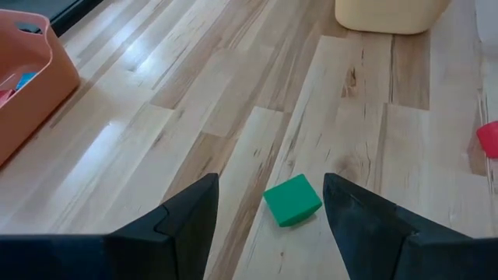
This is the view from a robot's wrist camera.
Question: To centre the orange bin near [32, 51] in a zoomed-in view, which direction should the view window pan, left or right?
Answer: left

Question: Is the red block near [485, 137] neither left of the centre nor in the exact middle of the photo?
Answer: yes

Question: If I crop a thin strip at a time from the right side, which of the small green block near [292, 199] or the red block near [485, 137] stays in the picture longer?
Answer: the small green block

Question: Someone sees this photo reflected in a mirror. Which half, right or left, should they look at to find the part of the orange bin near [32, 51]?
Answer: right

